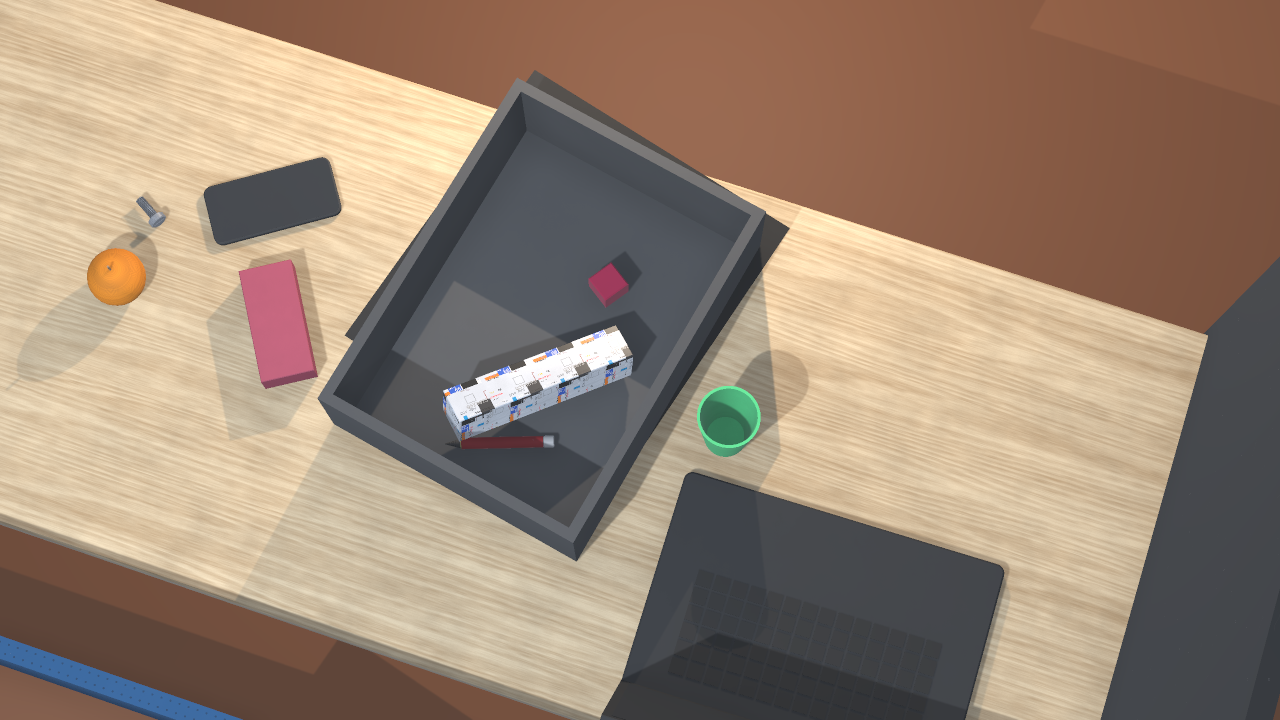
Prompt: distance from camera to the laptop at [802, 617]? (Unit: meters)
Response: about 2.22 m

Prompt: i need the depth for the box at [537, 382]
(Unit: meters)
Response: about 2.22 m

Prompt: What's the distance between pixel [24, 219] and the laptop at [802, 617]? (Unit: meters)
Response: about 0.95 m

